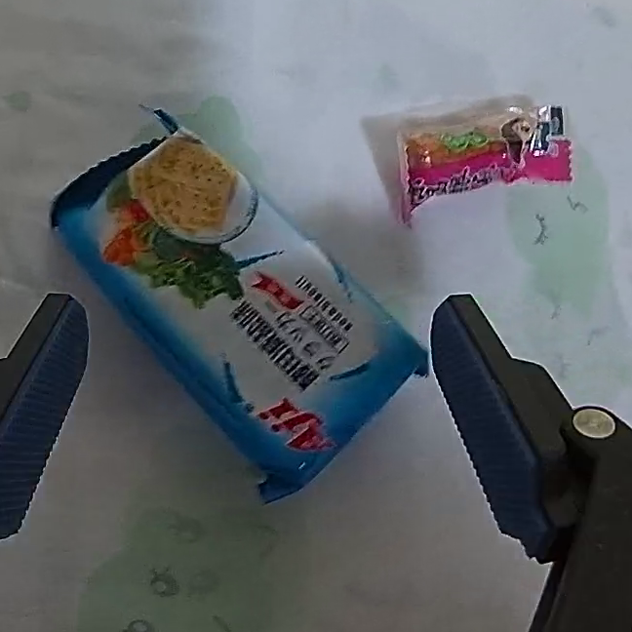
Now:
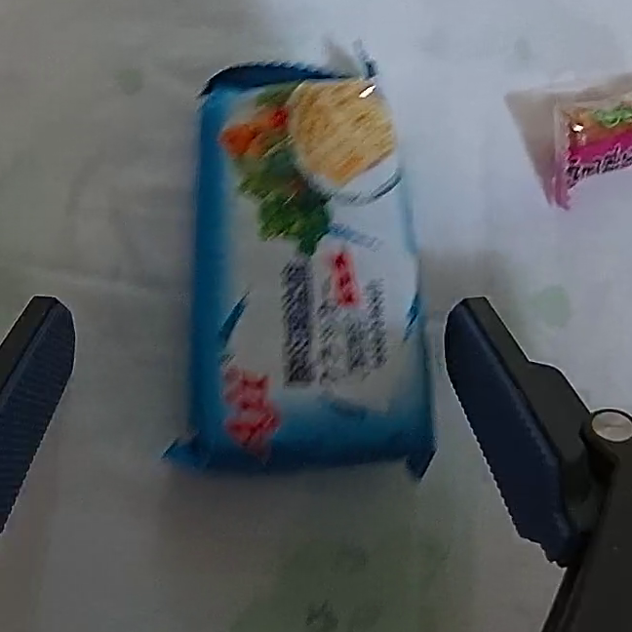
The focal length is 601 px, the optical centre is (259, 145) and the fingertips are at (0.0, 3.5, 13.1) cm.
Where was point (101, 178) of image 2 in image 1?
out of view
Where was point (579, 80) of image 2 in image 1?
[442, 105]
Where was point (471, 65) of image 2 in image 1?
[333, 91]
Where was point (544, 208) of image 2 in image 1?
[391, 226]
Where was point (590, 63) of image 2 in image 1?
[456, 89]
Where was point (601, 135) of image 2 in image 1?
[447, 158]
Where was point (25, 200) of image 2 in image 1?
out of view
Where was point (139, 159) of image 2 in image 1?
[26, 171]
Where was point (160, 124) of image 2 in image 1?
[45, 141]
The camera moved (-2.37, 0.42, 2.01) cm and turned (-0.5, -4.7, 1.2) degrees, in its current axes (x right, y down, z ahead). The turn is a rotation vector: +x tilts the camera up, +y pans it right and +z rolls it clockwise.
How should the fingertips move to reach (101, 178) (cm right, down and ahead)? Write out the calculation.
Same point in image 1: out of view, so can't triangulate
Depth ≈ 14.3 cm
Right of the camera = (x − centre x) × depth ÷ focal length = (101 − 259) × 14.3 ÷ 601 = -3.8 cm
Down from the camera = (y − centre y) × depth ÷ focal length = (178 − 145) × 14.3 ÷ 601 = 0.8 cm
Offset = (right, down, depth) − fingertips = (-3.8, 0.8, 14.3) − (0.0, 3.5, 13.1) = (-3.8, -2.7, 1.2) cm
Between the fingers? no
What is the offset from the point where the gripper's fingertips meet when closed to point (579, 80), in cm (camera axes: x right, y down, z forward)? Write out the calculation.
Same point in image 1: (442, 105)
Lens distortion: too large to triangulate
Depth ≈ 17.0 cm
Right of the camera ≈ 10.1 cm
Down from the camera ≈ -2.0 cm
Offset = (right, down, depth) − fingertips = (10.1, -2.0, 17.0) − (0.0, 3.5, 13.1) = (10.1, -5.5, 3.9) cm
Between the fingers? no
